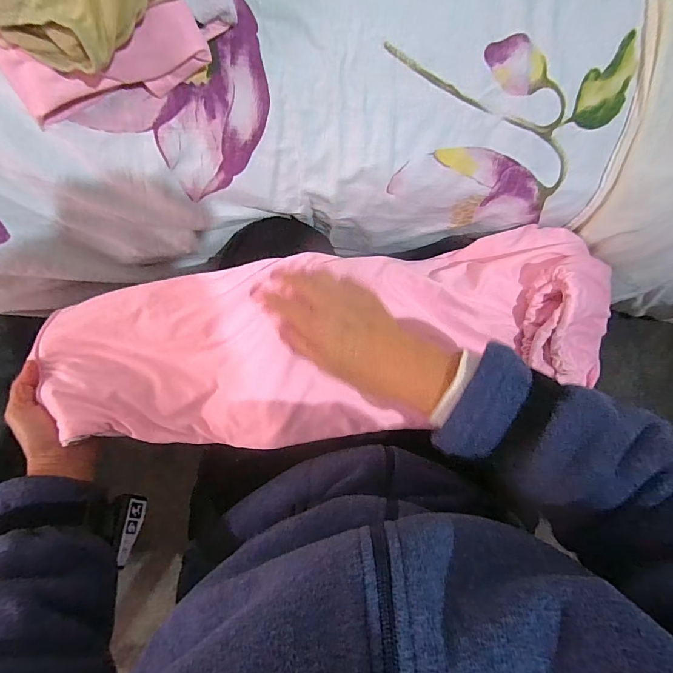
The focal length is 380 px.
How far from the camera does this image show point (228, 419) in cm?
40.8

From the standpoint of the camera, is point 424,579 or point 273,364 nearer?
point 424,579

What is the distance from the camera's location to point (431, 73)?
13.49 inches

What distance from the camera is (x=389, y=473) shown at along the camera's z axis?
0.37 metres

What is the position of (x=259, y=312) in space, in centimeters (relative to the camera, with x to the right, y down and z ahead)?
(-7.8, -2.4, 39.3)

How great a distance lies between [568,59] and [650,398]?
885mm

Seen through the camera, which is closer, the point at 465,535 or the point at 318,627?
the point at 318,627

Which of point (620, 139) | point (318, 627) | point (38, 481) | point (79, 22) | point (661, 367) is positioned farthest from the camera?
point (661, 367)

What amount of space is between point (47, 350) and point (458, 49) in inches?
19.49

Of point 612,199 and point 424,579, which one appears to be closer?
point 424,579

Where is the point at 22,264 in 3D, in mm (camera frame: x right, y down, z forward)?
(-316, -72, 387)

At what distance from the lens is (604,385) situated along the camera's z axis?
98.2cm

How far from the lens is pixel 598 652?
15.1 centimetres

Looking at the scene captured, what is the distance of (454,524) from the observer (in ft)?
0.71

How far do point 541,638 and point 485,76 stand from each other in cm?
41.0

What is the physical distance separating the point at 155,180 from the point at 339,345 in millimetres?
232

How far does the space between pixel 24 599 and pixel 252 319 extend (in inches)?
10.87

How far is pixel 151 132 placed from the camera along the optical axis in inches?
12.82

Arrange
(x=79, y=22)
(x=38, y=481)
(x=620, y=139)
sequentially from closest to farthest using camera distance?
(x=79, y=22) → (x=38, y=481) → (x=620, y=139)

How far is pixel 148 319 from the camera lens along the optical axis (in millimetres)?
404

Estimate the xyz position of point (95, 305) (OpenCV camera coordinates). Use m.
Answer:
(-0.256, -0.032, 0.408)

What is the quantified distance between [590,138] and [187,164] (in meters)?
0.39

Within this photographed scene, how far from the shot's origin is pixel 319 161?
1.197ft
